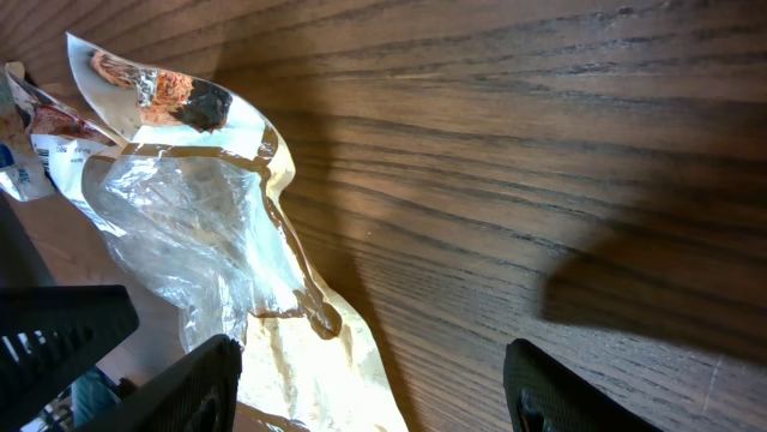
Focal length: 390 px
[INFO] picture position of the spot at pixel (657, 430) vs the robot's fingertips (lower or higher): lower
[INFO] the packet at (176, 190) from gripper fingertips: 8 cm
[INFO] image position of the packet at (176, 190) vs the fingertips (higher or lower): higher
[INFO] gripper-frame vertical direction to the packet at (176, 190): up
